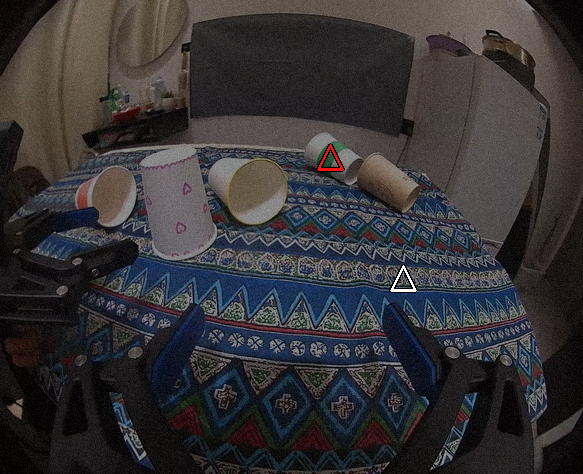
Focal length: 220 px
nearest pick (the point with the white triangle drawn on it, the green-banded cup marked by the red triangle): point with the white triangle drawn on it
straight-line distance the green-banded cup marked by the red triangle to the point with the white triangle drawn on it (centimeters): 23.7
